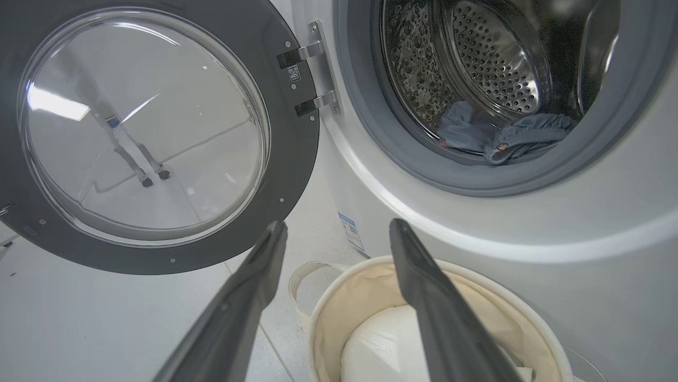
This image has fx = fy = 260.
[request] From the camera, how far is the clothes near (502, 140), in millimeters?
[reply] 340 millimeters.
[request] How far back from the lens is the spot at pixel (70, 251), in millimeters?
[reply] 381 millimeters.
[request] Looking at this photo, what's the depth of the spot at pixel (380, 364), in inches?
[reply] 15 inches.
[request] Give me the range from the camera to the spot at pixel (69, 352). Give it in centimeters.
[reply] 69 centimeters.
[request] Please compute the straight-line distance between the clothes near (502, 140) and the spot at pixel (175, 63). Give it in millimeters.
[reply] 449 millimeters.
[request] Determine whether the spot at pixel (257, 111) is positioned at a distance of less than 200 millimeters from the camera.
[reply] Nope.
